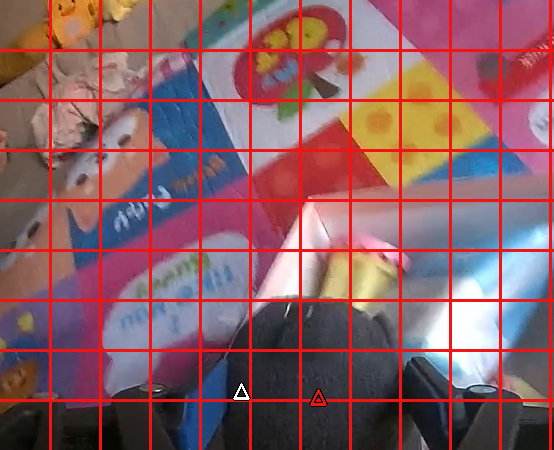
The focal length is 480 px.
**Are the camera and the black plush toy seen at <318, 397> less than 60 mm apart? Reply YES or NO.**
NO

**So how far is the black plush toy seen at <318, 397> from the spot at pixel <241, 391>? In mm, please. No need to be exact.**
27 mm

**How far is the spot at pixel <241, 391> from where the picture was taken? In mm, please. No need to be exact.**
The depth is 147 mm.

